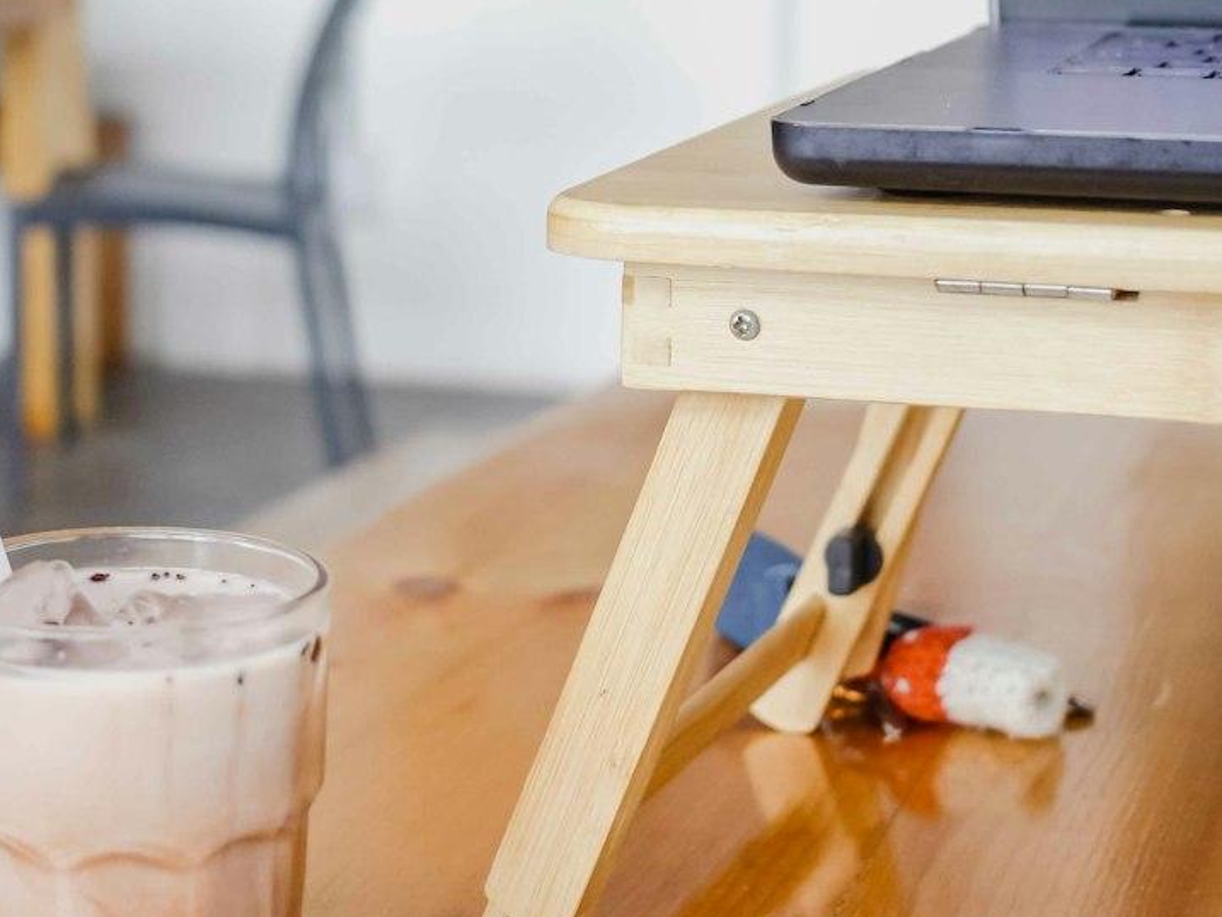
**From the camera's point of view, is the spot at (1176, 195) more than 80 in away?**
No.

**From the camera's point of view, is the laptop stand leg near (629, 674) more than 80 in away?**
No.

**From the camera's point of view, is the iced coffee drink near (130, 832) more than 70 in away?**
No.

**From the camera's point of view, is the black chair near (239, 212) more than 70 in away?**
Yes.

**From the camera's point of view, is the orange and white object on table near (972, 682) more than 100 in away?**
No.

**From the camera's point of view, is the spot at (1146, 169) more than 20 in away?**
Yes.

